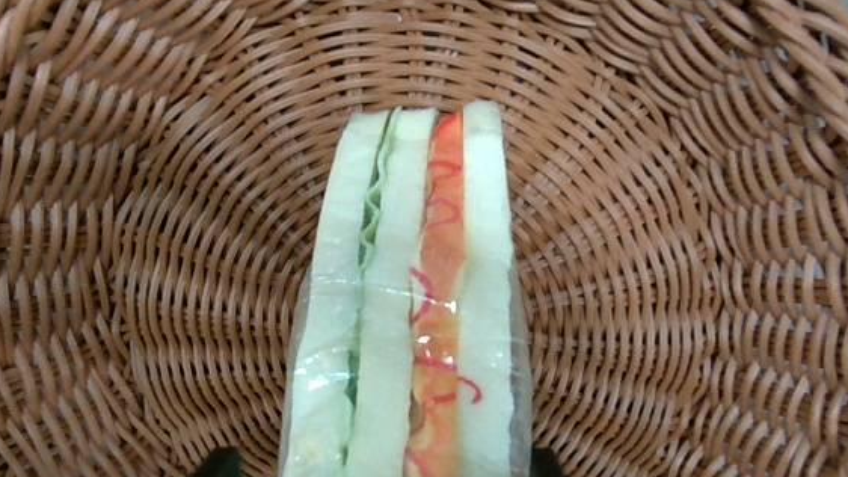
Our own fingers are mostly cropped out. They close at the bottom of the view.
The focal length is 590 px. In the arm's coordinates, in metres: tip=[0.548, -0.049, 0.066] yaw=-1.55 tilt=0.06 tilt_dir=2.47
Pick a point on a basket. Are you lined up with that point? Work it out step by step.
Basket: at (127, 212)
Spot straight below the gripper: (387, 467)
Gap right in the picture ≈ -0.098 m
Gap up in the picture ≈ 0.066 m
Picture right, in the arm's axes = (cos(yaw), sin(yaw)) = (cos(-1.55), sin(-1.55)) = (0.021, -1.000)
Picture up, in the arm's axes = (-sin(yaw), cos(yaw)) = (1.000, 0.021)
Move = gap right × picture right + gap up × picture up = -0.098 × (0.021, -1.000) + 0.066 × (1.000, 0.021) = (0.064, 0.099) m
Goal = tip + move = (0.548, -0.049) + (0.064, 0.099) = (0.612, 0.050) m
Length of the move = √(0.064² + 0.099²) = 0.118 m
Lined up (within 0.02 m)? 0.118 ≥ 0.02, so no
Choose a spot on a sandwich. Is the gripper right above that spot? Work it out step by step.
Sandwich: at (405, 409)
Spot straight below the gripper: (387, 467)
Gap right in the picture ≈ 0.008 m
Gap up in the picture ≈ 0.032 m
Picture right, in the arm's axes = (cos(yaw), sin(yaw)) = (cos(-1.55), sin(-1.55)) = (0.021, -1.000)
Picture up, in the arm's axes = (-sin(yaw), cos(yaw)) = (1.000, 0.021)
Move = gap right × picture right + gap up × picture up = 0.008 × (0.021, -1.000) + 0.032 × (1.000, 0.021) = (0.032, -0.007) m
Goal = tip + move = (0.548, -0.049) + (0.032, -0.007) = (0.580, -0.056) m
Length of the move = √(0.032² + (-0.007)²) = 0.033 m
Lined up (within 0.02 m)? 0.033 ≥ 0.02, so no
